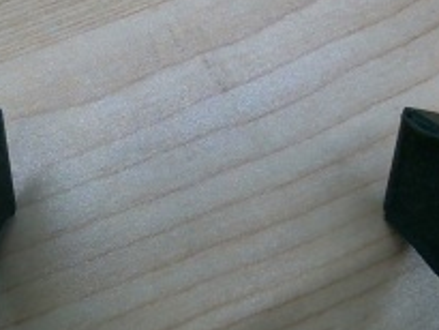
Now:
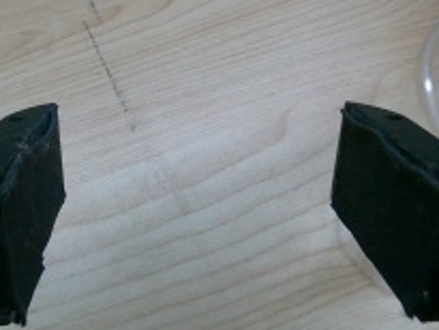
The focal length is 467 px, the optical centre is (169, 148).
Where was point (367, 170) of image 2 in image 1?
on the gripper
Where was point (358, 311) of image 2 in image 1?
out of view
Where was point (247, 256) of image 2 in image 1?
[339, 152]
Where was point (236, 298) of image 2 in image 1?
[329, 225]
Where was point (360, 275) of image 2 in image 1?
out of view
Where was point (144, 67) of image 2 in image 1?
out of view
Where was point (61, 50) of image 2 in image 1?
out of view
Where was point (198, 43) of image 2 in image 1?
out of view
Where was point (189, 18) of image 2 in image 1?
out of view
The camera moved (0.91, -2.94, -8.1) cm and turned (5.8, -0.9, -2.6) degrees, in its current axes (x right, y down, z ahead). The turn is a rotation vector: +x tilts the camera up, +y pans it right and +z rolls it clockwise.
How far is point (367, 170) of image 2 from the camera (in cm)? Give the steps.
Match in image 1: it moves with the camera, so can't triangulate
Depth by eye ~ 9.5 cm
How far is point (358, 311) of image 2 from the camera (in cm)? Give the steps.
Match in image 1: out of view, so can't triangulate
Depth by eye ~ 17.5 cm
